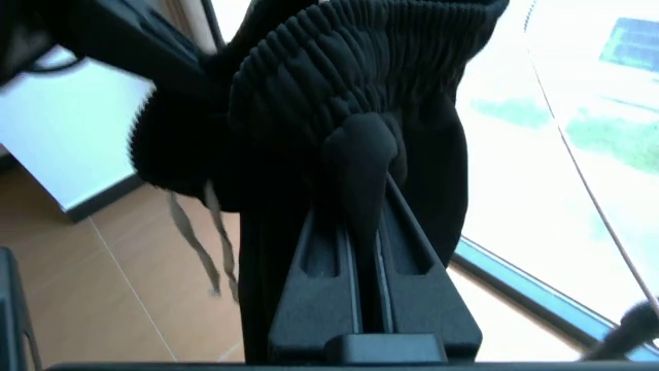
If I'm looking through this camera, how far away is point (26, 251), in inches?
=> 57.3 inches from the camera.
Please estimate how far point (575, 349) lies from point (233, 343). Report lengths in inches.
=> Looks like 44.1 inches.
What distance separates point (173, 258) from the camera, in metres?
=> Point (173, 258) sits about 1.399 metres away.
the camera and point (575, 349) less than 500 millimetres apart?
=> no
